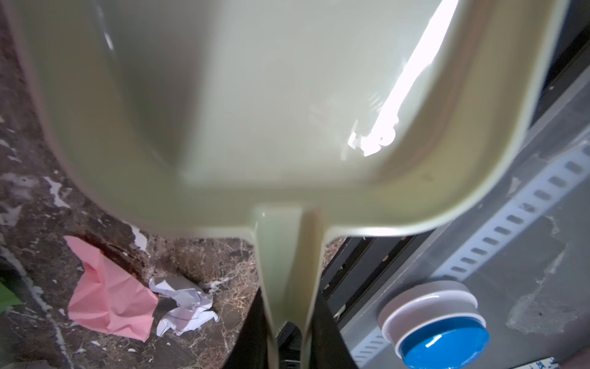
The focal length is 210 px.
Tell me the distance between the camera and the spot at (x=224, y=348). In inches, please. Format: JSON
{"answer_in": 8.5}
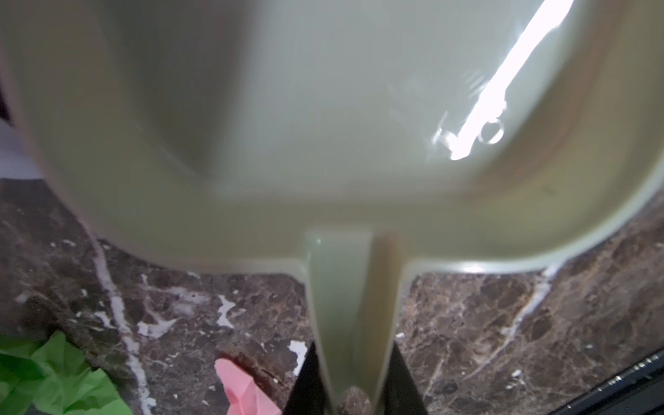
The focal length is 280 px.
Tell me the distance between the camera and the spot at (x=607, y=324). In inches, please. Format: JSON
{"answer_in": 4.5}
